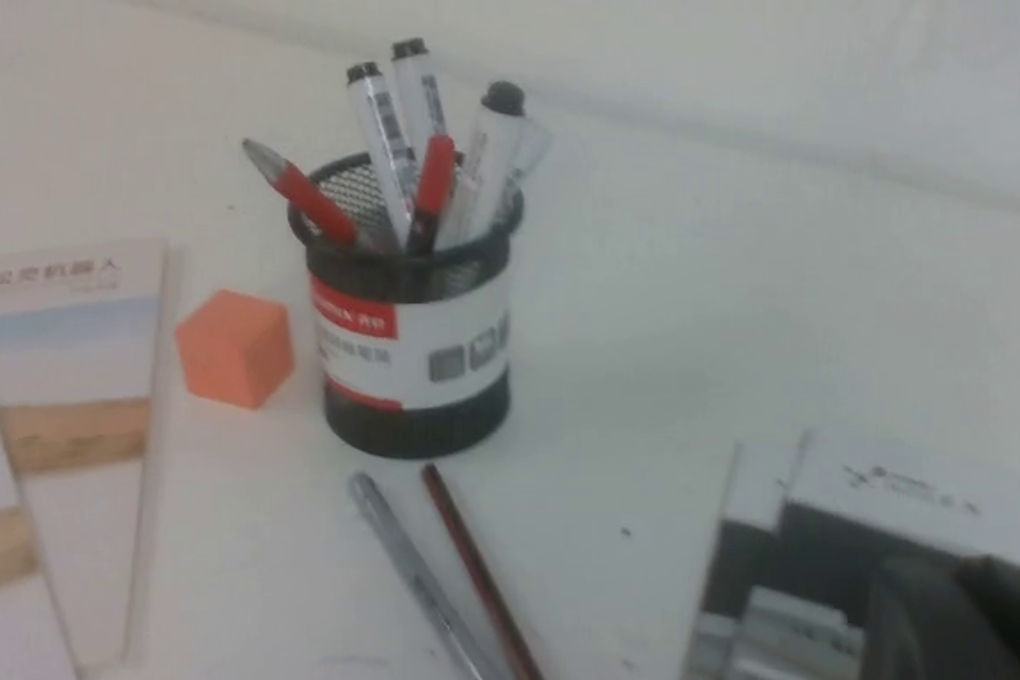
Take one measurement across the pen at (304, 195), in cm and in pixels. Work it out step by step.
Actual size ~ 6.5 cm
Edges: (243, 140), (355, 241)
Size in the image = sqrt((355 - 243)**2 + (241 - 140)**2) = 151 px
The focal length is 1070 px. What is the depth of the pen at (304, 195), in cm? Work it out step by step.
Depth = focal length * actual size / size in the image = 1070 * 6.5 / 151 = 46.1 cm
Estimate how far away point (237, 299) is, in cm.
50.9
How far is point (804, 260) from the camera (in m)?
0.61
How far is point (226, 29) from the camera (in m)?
0.86
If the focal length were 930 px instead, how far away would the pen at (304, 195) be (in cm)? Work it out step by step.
Depth = focal length * actual size / size in the image = 930 * 6.5 / 151 = 40.0 cm
